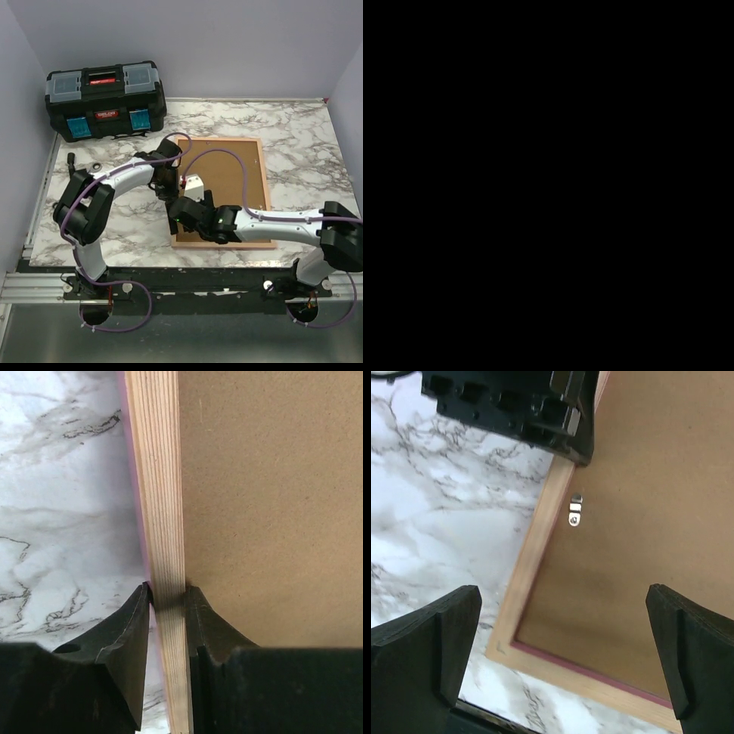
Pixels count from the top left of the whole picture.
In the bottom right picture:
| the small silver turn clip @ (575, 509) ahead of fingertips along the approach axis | 82 millimetres |
